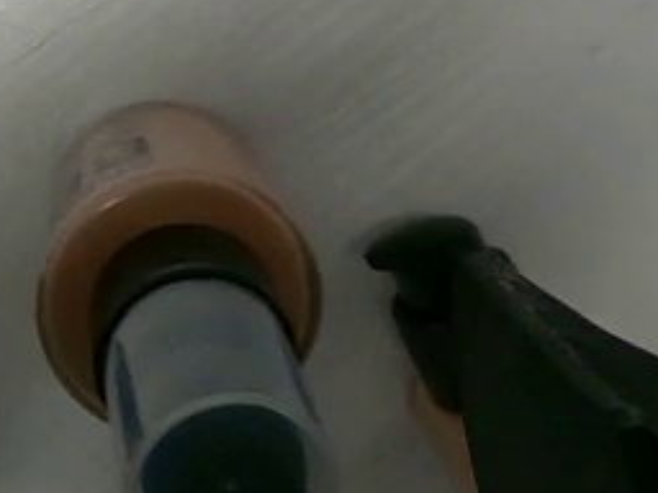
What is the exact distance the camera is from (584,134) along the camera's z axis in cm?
19.0

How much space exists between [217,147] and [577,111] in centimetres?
7.5

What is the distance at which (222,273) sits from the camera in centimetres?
11.2

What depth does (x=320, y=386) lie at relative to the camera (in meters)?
0.193

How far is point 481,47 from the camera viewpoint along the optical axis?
0.593 ft

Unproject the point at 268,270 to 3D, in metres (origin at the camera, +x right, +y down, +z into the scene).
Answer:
(-0.007, 0.003, 0.122)

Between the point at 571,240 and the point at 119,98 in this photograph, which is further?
the point at 571,240

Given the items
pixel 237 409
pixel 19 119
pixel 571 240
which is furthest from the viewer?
pixel 571 240

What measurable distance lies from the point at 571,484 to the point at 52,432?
0.112 metres

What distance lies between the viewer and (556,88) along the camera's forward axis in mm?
186

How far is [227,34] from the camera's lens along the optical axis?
0.556ft

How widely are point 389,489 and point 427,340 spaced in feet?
0.145

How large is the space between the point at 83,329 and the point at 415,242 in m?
0.065

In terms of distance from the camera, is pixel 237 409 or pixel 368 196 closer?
pixel 237 409

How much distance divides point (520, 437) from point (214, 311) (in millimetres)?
38

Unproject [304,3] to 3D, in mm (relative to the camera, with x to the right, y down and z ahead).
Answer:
(-4, -42, 171)

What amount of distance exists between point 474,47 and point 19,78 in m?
0.080

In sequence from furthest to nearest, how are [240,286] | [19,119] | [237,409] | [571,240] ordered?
1. [571,240]
2. [19,119]
3. [240,286]
4. [237,409]

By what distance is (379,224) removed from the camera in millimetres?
186

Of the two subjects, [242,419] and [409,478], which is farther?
[409,478]

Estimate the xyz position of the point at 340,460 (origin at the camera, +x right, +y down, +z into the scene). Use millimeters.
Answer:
(2, 41, 198)

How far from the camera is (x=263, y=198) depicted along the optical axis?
0.127 meters

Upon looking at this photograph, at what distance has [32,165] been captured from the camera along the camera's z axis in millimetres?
168
